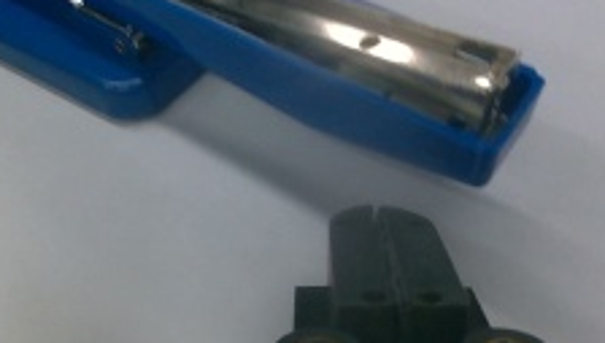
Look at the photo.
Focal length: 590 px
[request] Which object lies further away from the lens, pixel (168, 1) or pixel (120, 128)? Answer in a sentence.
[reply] Comparing pixel (168, 1) with pixel (120, 128), the object at greater depth is pixel (120, 128).
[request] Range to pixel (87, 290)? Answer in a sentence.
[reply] Along the camera's viewing axis, pixel (87, 290) is 12.3 cm out.
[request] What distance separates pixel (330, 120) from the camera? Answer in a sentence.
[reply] Pixel (330, 120) is at a depth of 12.0 cm.
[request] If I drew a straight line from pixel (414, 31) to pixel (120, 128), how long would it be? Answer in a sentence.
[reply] Measured point to point, pixel (414, 31) and pixel (120, 128) are 7.8 cm apart.
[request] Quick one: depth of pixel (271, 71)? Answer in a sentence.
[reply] In this image, the depth of pixel (271, 71) is roughly 12.3 cm.
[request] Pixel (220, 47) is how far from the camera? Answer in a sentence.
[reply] The z-distance from the camera to pixel (220, 47) is 12.8 cm.
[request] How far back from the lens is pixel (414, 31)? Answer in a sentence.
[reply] The depth of pixel (414, 31) is 11.3 cm.
